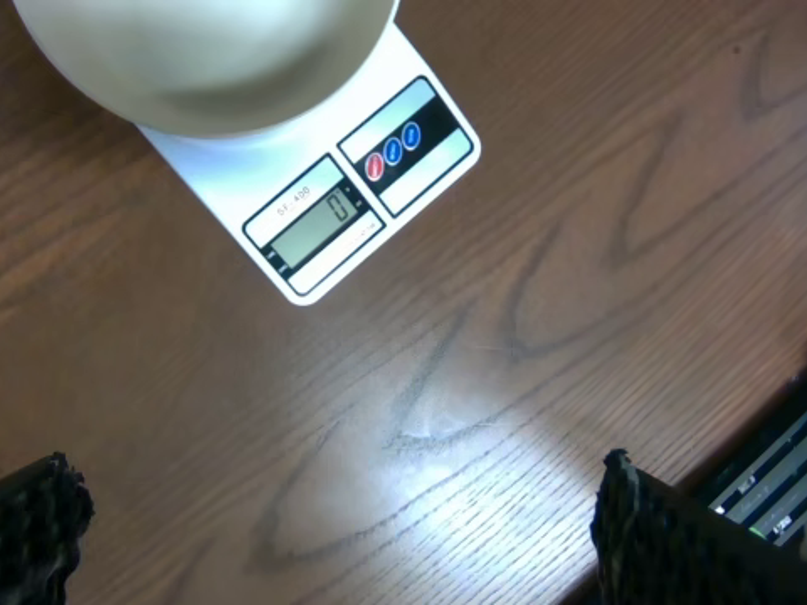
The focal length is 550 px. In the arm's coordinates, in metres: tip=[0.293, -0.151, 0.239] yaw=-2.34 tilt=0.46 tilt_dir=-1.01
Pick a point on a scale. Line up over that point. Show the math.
Scale: pixel (313, 185)
Spot straight below the gripper: (299, 353)
Offset right in the picture: about 0.008 m
Offset up in the picture: about 0.100 m
Picture right, in the arm's axes = (cos(yaw), sin(yaw)) = (cos(-2.34), sin(-2.34)) = (-0.696, -0.718)
Picture up, in the arm's axes = (-sin(yaw), cos(yaw)) = (0.718, -0.696)
Move = offset right * picture right + offset up * picture up = 0.008 * (-0.696, -0.718) + 0.100 * (0.718, -0.696) = (0.066, -0.075) m
Target = tip + move = (0.293, -0.151) + (0.066, -0.075) = (0.359, -0.226) m
Distance to move = sqrt(0.066^2 + (-0.075)^2) = 0.100 m
Lined up to begin with (within 0.02 m)? 0.100 >= 0.02, so no
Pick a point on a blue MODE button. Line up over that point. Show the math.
Blue MODE button: pixel (411, 133)
Spot straight below the gripper: (299, 353)
Offset right in the picture: about 0.065 m
Offset up in the picture: about 0.133 m
Picture right, in the arm's axes = (cos(yaw), sin(yaw)) = (cos(-2.34), sin(-2.34)) = (-0.696, -0.718)
Picture up, in the arm's axes = (-sin(yaw), cos(yaw)) = (0.718, -0.696)
Move = offset right * picture right + offset up * picture up = 0.065 * (-0.696, -0.718) + 0.133 * (0.718, -0.696) = (0.050, -0.139) m
Target = tip + move = (0.293, -0.151) + (0.050, -0.139) = (0.343, -0.290) m
Distance to move = sqrt(0.050^2 + (-0.139)^2) = 0.148 m
Lined up to begin with (within 0.02 m)? 0.148 >= 0.02, so no
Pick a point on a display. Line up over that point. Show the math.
Display: pixel (332, 212)
Spot straight below the gripper: (299, 353)
Offset right in the picture: about 0.018 m
Offset up in the picture: about 0.085 m
Picture right, in the arm's axes = (cos(yaw), sin(yaw)) = (cos(-2.34), sin(-2.34)) = (-0.696, -0.718)
Picture up, in the arm's axes = (-sin(yaw), cos(yaw)) = (0.718, -0.696)
Move = offset right * picture right + offset up * picture up = 0.018 * (-0.696, -0.718) + 0.085 * (0.718, -0.696) = (0.049, -0.072) m
Target = tip + move = (0.293, -0.151) + (0.049, -0.072) = (0.342, -0.223) m
Distance to move = sqrt(0.049^2 + (-0.072)^2) = 0.087 m
Lined up to begin with (within 0.02 m)? 0.087 >= 0.02, so no
